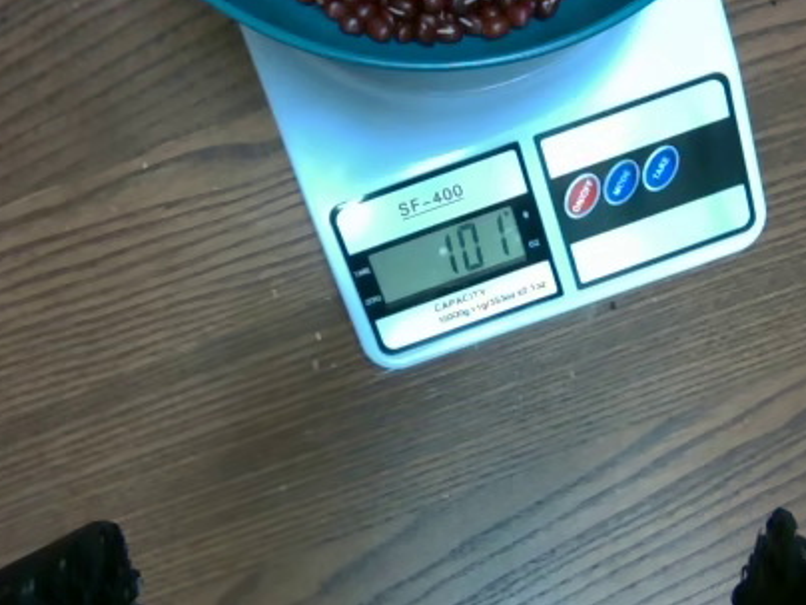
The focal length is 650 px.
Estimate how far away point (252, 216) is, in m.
0.240
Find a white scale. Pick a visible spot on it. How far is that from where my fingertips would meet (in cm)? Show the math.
Where the fingertips would meet: at (445, 560), depth ≈ 9.5 cm
White scale: at (525, 186), depth ≈ 22.2 cm
Forward = object depth − fingertip depth = 22.2 − 9.5 = 12.7 cm
Right of the fingertips ≈ 2.6 cm
Down from the fingertips ≈ -8.3 cm
Distance = √(forward² + right² + down²) = √(12.7² + 2.6² + (-8.3)²) = 15.4 cm
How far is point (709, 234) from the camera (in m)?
0.231
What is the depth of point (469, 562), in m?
0.264
